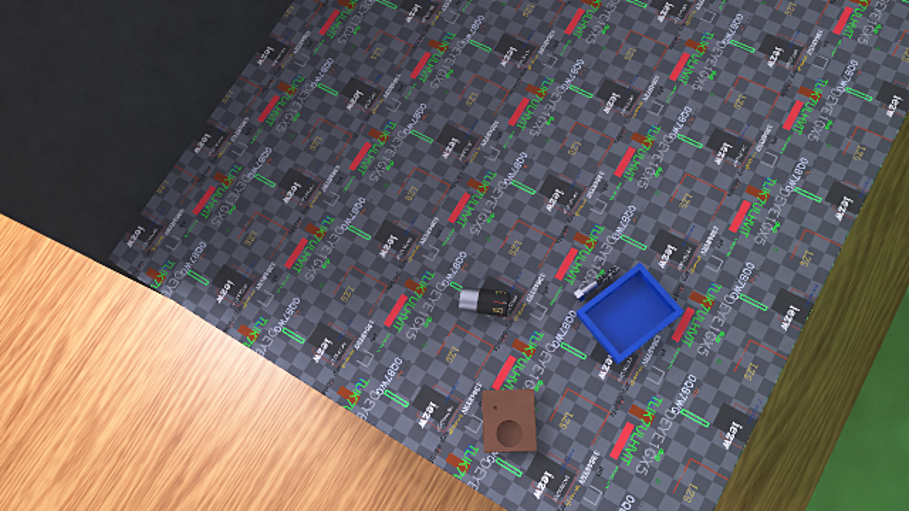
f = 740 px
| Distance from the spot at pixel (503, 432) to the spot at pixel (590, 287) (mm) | 214 millimetres |
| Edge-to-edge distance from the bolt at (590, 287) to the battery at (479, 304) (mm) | 80 millimetres |
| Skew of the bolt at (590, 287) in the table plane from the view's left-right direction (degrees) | 33° |
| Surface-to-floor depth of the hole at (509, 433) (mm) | 8 millimetres |
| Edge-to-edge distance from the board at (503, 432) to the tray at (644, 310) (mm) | 102 millimetres |
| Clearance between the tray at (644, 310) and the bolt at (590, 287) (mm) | 8 millimetres |
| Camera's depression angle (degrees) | 71° |
